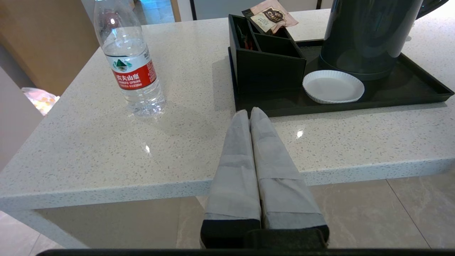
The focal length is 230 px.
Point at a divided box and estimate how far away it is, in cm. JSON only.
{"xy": [266, 60], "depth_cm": 38.5}
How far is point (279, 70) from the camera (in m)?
0.401
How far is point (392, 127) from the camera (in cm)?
35.8
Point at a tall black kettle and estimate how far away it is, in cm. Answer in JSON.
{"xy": [369, 33], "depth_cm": 39.0}
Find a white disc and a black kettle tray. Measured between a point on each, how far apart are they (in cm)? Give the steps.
White disc: pixel (333, 86), depth ≈ 43.3 cm
Black kettle tray: pixel (416, 92), depth ≈ 40.9 cm
Offset in the image plane ≈ 13.5 cm
Depth offset = 43.3 − 40.9 = 2.4 cm
Total distance = √(offset in the image plane² + depth offset²) = √(13.5² + 2.4²) = 13.7 cm
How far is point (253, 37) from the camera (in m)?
0.419
